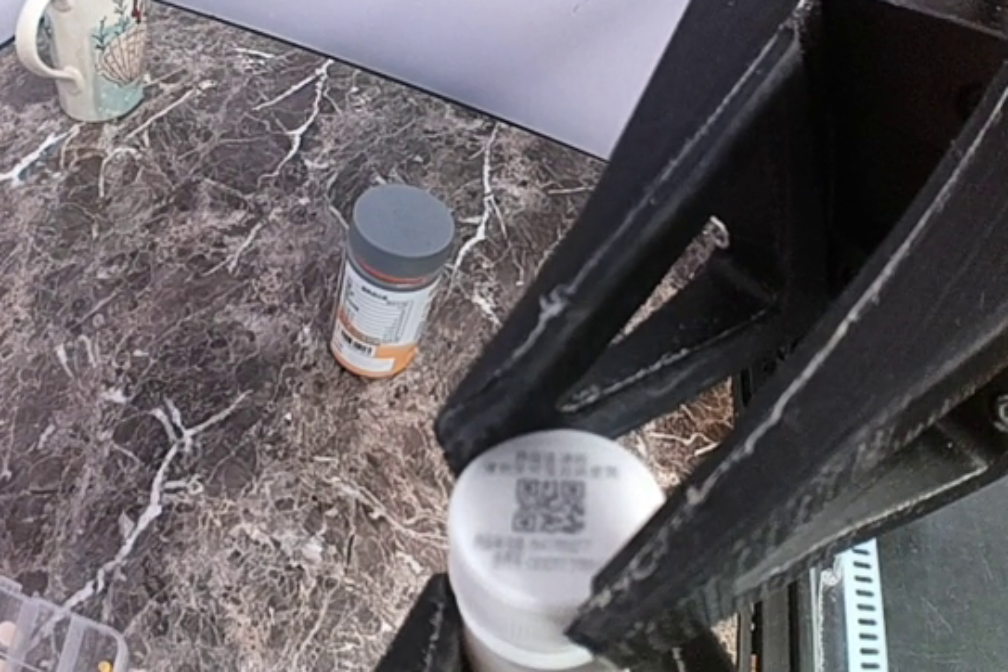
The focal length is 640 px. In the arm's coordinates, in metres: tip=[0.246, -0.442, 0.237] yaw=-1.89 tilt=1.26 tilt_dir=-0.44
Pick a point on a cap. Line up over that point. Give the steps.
Cap: at (401, 229)
Going straight down, the gripper lands at: (552, 596)
Error right in the image ≈ -0.032 m
Error up in the image ≈ 0.199 m
Image right, in the arm's axes = (cos(yaw), sin(yaw)) = (cos(-1.89), sin(-1.89)) = (-0.314, -0.949)
Image up, in the arm's axes = (-sin(yaw), cos(yaw)) = (0.949, -0.314)
Move = error right × image right + error up × image up = -0.032 × (-0.314, -0.949) + 0.199 × (0.949, -0.314) = (0.199, -0.032) m
New position = tip + move = (0.246, -0.442) + (0.199, -0.032) = (0.445, -0.474) m
Distance to move = √(0.199² + (-0.032)²) = 0.202 m
Already lined up (within 0.02 m)? 0.202 ≥ 0.02, so no
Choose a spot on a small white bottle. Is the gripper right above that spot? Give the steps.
Small white bottle: at (546, 505)
Going straight down, the gripper lands at: (552, 596)
Error right in the image ≈ -0.012 m
Error up in the image ≈ 0.001 m
Image right, in the arm's axes = (cos(yaw), sin(yaw)) = (cos(-1.89), sin(-1.89)) = (-0.314, -0.949)
Image up, in the arm's axes = (-sin(yaw), cos(yaw)) = (0.949, -0.314)
Move = error right × image right + error up × image up = -0.012 × (-0.314, -0.949) + 0.001 × (0.949, -0.314) = (0.005, 0.011) m
New position = tip + move = (0.246, -0.442) + (0.005, 0.011) = (0.251, -0.431) m
Distance to move = √(0.005² + 0.011²) = 0.012 m
Lined up (within 0.02 m)? 0.012 < 0.02, so yes
